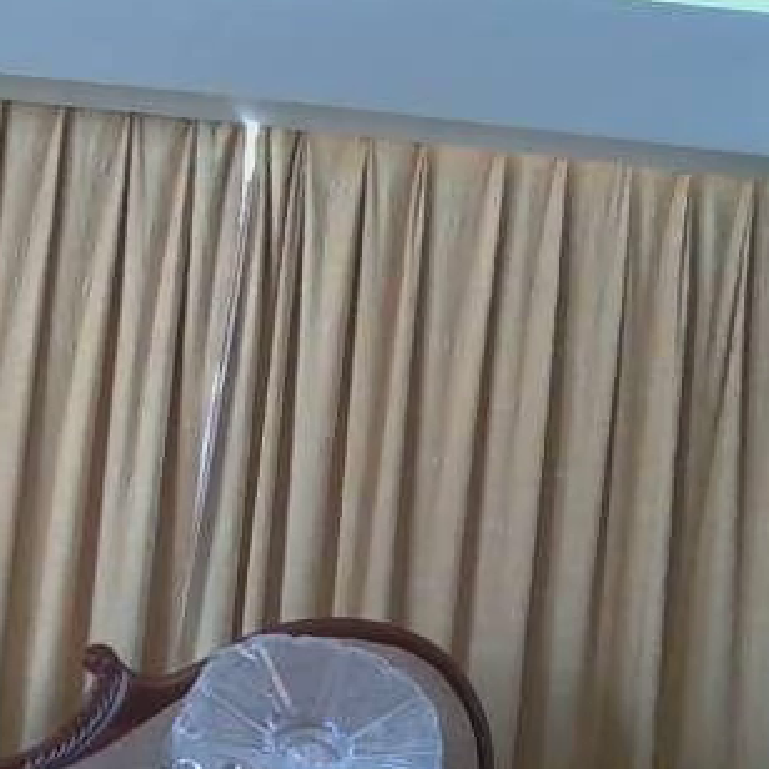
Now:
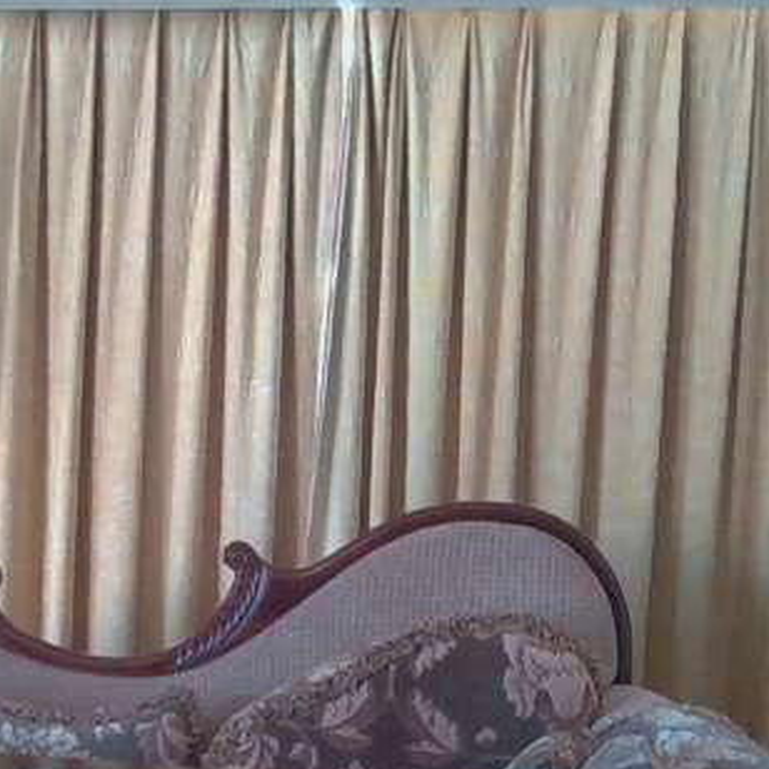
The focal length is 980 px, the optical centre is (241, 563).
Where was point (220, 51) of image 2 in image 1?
[124, 151]
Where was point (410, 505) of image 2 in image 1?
[284, 617]
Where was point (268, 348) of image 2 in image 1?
[151, 446]
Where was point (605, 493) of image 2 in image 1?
[477, 613]
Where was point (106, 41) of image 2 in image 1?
[9, 130]
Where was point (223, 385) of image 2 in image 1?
[103, 480]
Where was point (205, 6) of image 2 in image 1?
[111, 107]
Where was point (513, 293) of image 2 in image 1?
[396, 410]
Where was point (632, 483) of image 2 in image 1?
[505, 605]
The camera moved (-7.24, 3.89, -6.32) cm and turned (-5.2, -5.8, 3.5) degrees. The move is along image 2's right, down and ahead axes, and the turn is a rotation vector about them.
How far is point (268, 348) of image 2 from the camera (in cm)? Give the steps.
Match in image 1: (151, 446)
Lens distortion: small
Corrected for the turn = (151, 446) rotated by (5.2, 5.8, -3.5) degrees = (240, 358)
Shift in x = 240 - 268 = -28 px
Pixels from centre = 240 - 241 = -1 px
Depth = (focal length * move right - pixels from centre * move ahead) / shift = (980 * (-7.24) - (-1) * (-6.32)) / (-28) = (-7095.2 - 6.32) / (-28) = -7101.52 / (-28) = 253.6 cm
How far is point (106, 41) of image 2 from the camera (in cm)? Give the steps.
Match in image 1: (9, 130)
Lens distortion: small
Corrected for the turn = (9, 130) rotated by (5.2, 5.8, -3.5) degrees = (75, 42)
Shift in x = 75 - 106 = -31 px
Pixels from centre = 75 - 241 = -166 px
Depth = (focal length * move right - pixels from centre * move ahead) / shift = (980 * (-7.24) - (-166) * (-6.32)) / (-31) = (-7095.2 - 1049.12) / (-31) = -8144.32 / (-31) = 262.7 cm
